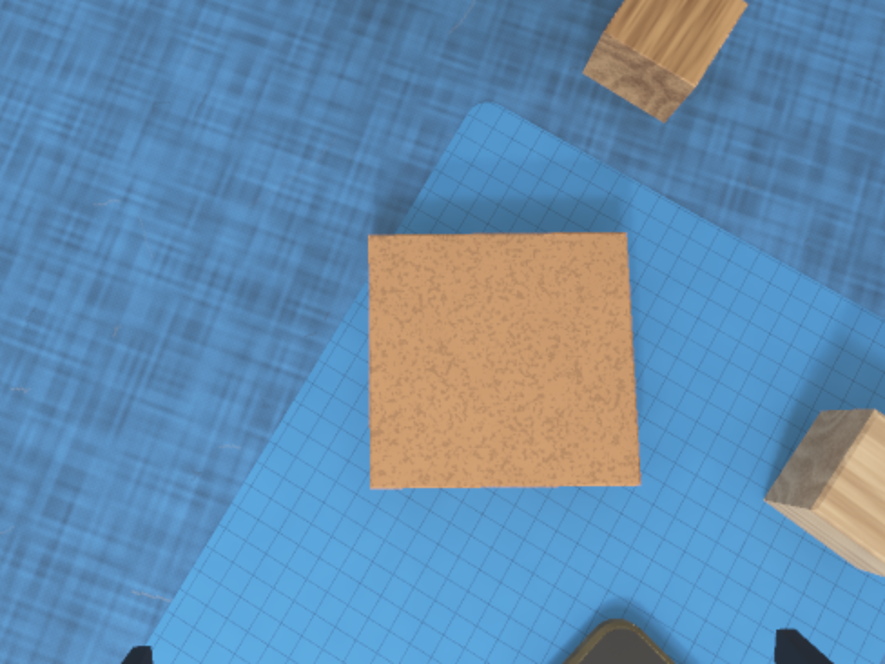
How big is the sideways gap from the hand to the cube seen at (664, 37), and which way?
8.7 cm right
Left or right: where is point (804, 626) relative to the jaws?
right
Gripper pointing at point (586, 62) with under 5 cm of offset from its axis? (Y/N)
N
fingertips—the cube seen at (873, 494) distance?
~20.6 cm
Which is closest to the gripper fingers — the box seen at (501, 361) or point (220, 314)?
the box seen at (501, 361)
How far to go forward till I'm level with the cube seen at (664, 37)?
~20.4 cm
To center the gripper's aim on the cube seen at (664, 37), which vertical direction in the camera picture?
up
